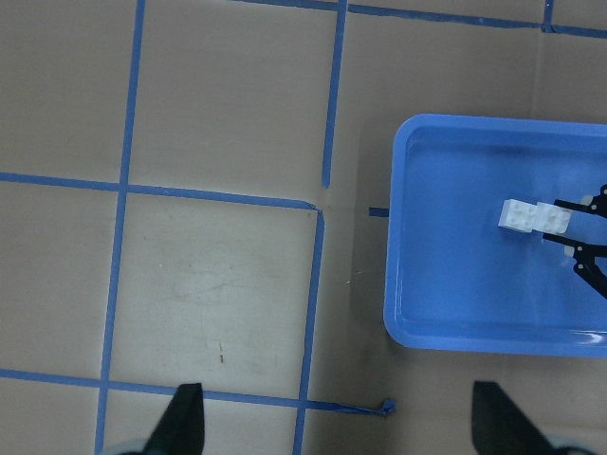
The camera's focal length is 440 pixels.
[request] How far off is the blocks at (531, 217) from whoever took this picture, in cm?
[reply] 50.4
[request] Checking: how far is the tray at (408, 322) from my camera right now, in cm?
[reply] 51.8
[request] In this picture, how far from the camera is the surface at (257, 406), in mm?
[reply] 527
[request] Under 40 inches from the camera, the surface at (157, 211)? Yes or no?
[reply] Yes.
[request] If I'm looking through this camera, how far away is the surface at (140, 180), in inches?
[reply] 20.7
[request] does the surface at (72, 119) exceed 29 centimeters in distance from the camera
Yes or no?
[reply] Yes.
